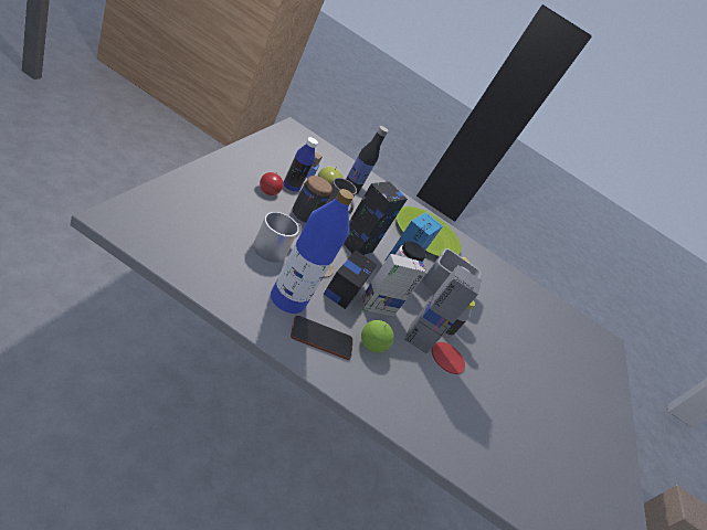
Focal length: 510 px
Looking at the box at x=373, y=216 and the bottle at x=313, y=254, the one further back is the box.
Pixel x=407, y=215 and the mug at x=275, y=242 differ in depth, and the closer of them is the mug at x=275, y=242.
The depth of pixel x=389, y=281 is 1.2 meters.
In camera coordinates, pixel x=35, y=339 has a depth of 1.5 meters.
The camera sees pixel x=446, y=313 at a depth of 1.2 meters.
